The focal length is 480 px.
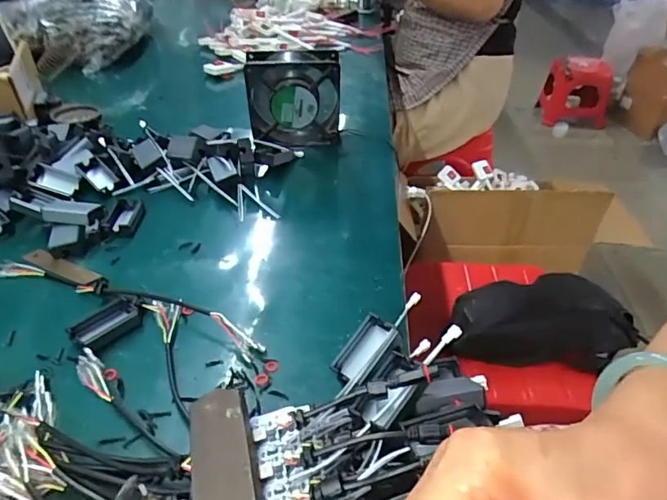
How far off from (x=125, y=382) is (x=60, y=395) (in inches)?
1.84

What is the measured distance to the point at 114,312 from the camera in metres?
0.423

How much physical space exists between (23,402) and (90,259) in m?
0.163

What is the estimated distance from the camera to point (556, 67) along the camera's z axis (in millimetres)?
2290

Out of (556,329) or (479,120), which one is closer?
(556,329)

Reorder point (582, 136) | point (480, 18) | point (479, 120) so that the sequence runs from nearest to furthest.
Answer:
point (480, 18) < point (479, 120) < point (582, 136)

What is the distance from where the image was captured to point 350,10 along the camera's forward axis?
1.206m

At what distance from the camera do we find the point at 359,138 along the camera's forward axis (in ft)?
2.228

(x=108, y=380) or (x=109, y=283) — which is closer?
(x=108, y=380)

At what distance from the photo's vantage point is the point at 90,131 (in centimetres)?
63.5

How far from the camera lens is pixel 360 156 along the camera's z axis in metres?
0.659

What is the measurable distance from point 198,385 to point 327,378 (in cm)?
10.0

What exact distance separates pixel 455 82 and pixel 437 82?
0.044 meters

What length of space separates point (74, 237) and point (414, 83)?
880mm

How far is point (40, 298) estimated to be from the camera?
44.2 centimetres

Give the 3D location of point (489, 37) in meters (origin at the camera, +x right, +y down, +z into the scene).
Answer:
(0.360, -0.490, 1.110)

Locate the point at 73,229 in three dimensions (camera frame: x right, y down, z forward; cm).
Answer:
(-26.4, -2.1, 48.7)

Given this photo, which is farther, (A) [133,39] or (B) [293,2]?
(B) [293,2]

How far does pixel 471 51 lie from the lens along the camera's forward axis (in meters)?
1.129

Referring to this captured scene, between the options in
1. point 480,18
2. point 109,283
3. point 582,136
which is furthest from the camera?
point 582,136

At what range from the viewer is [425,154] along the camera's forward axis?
4.098 feet

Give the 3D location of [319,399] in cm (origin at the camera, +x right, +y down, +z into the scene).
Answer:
(-1.1, 11.1, 35.7)

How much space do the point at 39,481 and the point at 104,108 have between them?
81.0 cm
